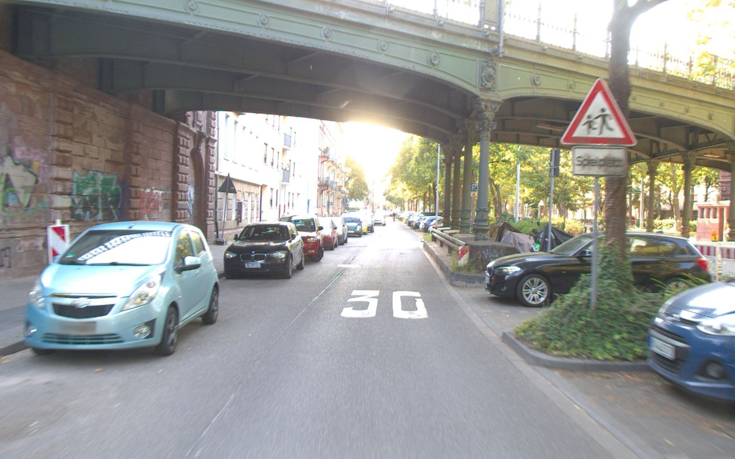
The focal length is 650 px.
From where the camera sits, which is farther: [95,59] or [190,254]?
[95,59]

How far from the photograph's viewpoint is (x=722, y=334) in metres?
5.38

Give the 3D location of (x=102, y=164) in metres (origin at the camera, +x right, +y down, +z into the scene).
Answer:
(-7.10, -1.67, 17.53)

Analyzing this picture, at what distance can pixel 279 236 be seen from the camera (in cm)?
2012

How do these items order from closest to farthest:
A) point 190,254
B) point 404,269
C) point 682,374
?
1. point 682,374
2. point 190,254
3. point 404,269

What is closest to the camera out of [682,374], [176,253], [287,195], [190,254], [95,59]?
[682,374]

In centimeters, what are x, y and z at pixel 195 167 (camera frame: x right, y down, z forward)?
(-707, -244, 2698)

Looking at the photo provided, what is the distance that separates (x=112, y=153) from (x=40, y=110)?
12.4 feet

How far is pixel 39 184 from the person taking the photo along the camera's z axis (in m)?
14.5

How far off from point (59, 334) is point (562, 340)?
5524mm

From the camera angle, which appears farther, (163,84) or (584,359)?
(163,84)

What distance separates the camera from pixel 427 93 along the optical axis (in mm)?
21210

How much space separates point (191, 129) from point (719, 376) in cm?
2175

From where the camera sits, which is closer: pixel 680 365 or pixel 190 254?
pixel 680 365

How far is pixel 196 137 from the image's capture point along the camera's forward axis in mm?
25626

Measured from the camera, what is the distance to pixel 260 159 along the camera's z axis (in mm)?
41227

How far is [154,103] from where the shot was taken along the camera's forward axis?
2309cm

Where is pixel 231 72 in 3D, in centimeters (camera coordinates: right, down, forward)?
(-366, -401, 1753)

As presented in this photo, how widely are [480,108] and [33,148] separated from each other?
1107 cm

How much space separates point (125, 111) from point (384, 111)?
9.48 metres

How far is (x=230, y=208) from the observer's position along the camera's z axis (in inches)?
1261

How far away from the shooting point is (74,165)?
1597cm

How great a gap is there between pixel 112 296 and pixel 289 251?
10.1m
